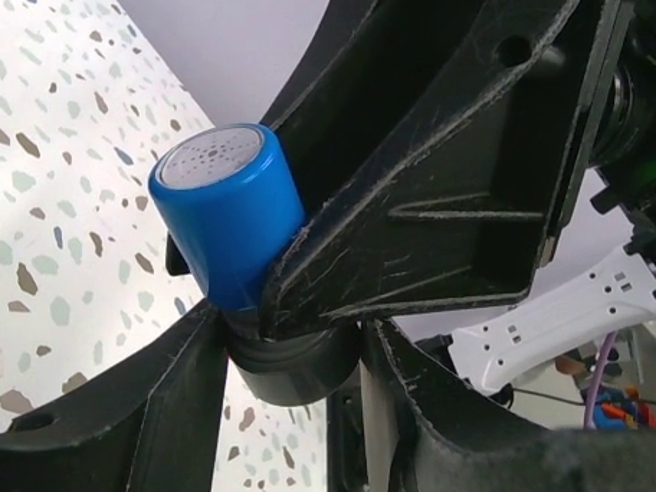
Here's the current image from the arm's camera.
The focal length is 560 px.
Which has the larger depth value, the spot at pixel (157, 243) or the spot at pixel (629, 91)? Answer: The spot at pixel (157, 243).
Need to know how much deeper the spot at pixel (653, 112) is than the spot at pixel (105, 458). Answer: 17.1 cm.
Which of the spot at pixel (6, 219) and the spot at pixel (436, 65) is at the greater distance from the camera? Answer: The spot at pixel (6, 219).
The spot at pixel (135, 154) is how far from the camera? Answer: 49.5 cm.
How far is the spot at pixel (105, 458) located from the spot at pixel (6, 219)? Answer: 32.4 cm.
need distance the spot at pixel (436, 65) to the spot at pixel (135, 154) Answer: 39.2 cm.
